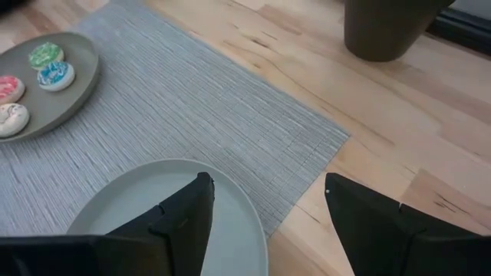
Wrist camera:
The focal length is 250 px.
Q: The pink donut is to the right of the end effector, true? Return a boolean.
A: false
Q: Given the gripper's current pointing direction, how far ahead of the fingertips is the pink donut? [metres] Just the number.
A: 0.258
